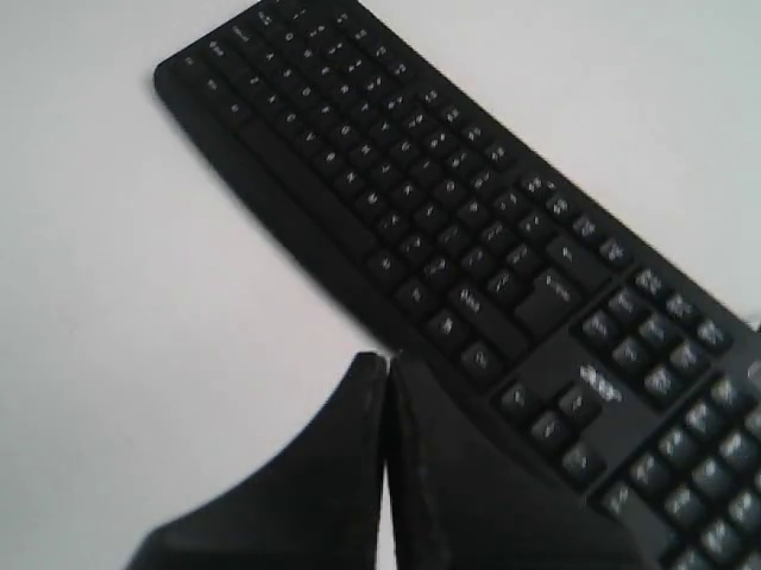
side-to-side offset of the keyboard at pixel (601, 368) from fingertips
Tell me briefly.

About 0.11 m right.

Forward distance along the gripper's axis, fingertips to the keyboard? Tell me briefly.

0.15 m or so.

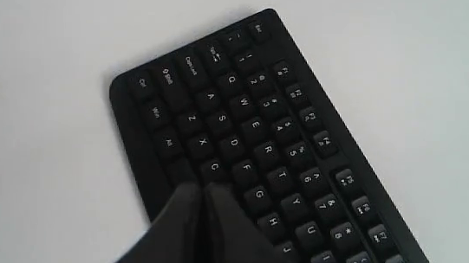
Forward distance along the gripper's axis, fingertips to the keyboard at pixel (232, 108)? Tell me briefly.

0.18 m or so.

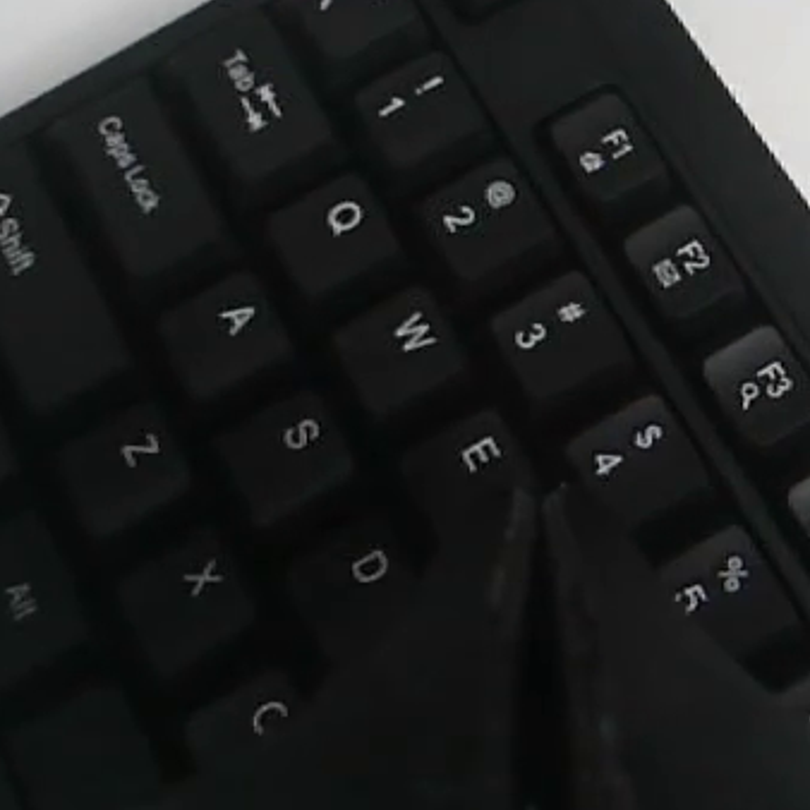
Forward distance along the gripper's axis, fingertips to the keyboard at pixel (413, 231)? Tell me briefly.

0.05 m or so.

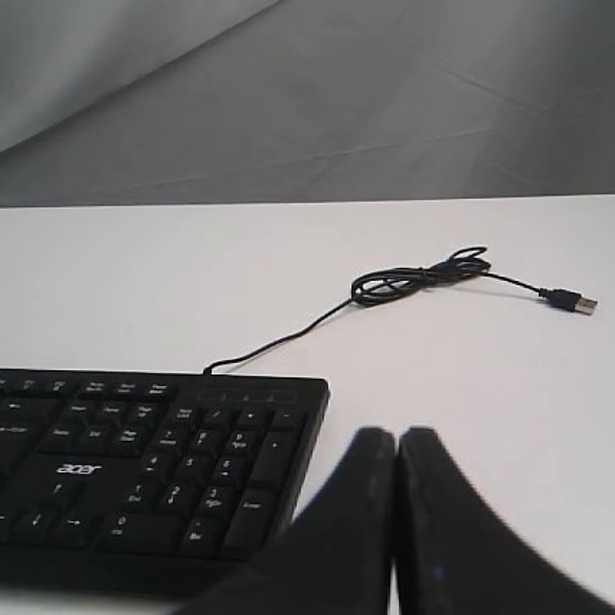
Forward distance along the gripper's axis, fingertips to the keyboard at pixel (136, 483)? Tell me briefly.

0.20 m or so.

